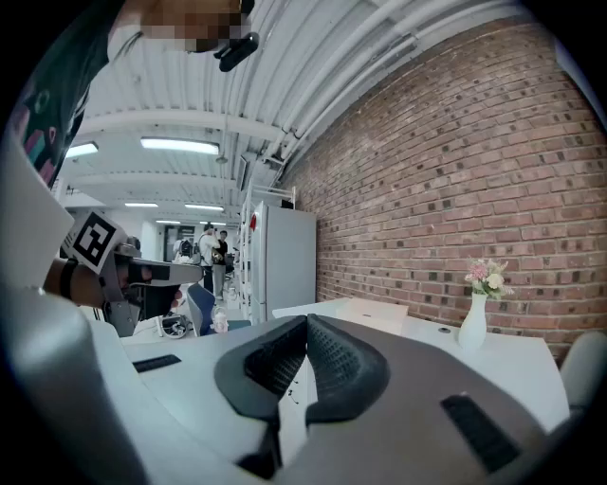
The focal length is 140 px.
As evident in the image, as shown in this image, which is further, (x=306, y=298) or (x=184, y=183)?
(x=184, y=183)

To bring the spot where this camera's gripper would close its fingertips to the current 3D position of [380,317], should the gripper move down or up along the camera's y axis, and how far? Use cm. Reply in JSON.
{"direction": "down", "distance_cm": 29.2}

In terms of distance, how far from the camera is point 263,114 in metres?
1.658

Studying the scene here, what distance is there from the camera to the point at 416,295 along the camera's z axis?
652 millimetres

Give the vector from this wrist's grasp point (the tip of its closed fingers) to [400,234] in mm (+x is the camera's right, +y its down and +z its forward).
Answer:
(590, -103, 666)

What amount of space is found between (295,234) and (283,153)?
1.507 metres

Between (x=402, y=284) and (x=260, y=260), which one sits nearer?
(x=402, y=284)

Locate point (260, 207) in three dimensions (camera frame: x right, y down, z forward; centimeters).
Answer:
(-40.6, -31.9, 125.5)

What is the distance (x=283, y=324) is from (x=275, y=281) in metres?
1.192

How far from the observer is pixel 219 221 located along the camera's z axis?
4.310 meters

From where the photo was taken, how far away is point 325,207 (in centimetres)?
147.4

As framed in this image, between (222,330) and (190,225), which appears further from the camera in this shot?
(190,225)

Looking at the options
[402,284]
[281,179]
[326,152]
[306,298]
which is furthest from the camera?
[281,179]

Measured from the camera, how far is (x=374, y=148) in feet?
3.093

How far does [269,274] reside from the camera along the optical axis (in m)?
1.201

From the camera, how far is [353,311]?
0.680 meters

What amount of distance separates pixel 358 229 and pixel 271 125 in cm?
214.7

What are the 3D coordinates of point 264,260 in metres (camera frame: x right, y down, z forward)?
(-0.345, 0.156, 1.185)

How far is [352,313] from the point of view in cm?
66.2

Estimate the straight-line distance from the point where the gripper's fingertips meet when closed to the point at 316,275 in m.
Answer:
1.465

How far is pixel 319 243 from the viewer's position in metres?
1.545

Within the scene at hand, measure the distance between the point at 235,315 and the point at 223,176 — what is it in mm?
3382

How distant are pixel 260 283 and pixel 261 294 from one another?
0.297 feet

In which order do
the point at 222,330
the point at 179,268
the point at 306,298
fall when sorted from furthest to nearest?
the point at 306,298 > the point at 222,330 > the point at 179,268

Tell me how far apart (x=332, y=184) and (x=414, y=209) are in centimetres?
88.0

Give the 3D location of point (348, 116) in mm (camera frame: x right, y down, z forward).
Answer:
(464, -1334, 1189)

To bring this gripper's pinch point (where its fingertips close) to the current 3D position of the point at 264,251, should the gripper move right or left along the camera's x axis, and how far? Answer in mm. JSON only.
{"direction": "left", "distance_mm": 339}
